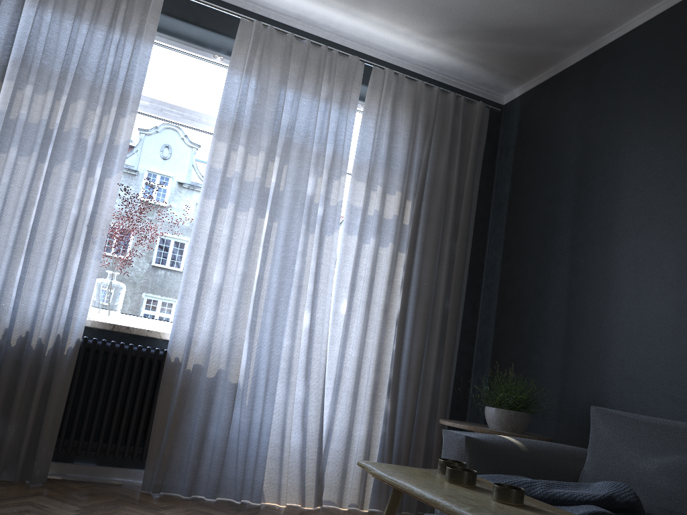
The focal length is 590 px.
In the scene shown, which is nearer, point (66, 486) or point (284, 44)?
point (66, 486)

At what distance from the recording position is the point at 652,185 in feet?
9.98

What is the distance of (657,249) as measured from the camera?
2.93 m

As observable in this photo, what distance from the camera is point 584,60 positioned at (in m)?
3.75

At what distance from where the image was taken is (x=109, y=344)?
3.19m

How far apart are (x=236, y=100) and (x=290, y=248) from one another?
938 mm

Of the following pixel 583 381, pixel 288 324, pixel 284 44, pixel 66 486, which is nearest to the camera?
pixel 66 486

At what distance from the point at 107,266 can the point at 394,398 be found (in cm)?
190

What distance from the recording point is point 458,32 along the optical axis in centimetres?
380

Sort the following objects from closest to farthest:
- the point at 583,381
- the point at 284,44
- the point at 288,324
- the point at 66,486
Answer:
the point at 66,486 < the point at 583,381 < the point at 288,324 < the point at 284,44

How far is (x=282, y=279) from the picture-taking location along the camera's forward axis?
11.4ft

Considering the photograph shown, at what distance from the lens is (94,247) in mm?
3134

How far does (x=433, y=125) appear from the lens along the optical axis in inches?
157

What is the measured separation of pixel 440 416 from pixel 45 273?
2429 mm

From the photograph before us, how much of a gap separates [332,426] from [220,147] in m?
1.75

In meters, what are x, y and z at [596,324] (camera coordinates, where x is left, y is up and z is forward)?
(-1.36, -0.31, 3.19)

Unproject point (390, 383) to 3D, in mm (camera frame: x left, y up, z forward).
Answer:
(-294, -728, 3701)

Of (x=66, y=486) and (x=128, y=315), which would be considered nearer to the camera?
(x=66, y=486)

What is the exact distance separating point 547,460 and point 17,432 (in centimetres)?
252

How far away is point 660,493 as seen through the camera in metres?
2.19

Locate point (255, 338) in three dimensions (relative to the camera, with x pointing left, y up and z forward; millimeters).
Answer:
(496, -408, 3367)

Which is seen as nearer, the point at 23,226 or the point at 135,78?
the point at 23,226

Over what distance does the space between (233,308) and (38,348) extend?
101 centimetres
